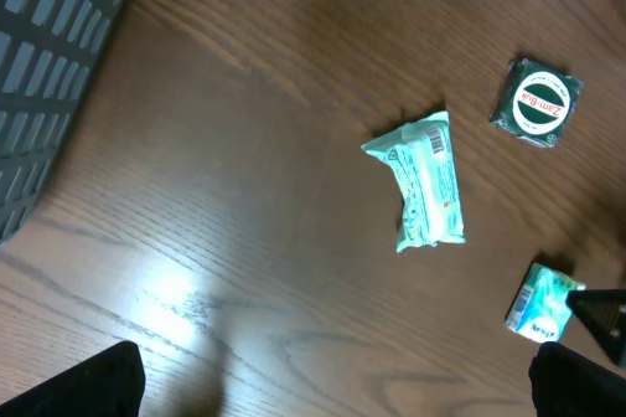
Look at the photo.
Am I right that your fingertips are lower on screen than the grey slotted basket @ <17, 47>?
yes
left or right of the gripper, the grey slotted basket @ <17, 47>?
left
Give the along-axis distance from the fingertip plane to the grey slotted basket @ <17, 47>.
~0.147 m
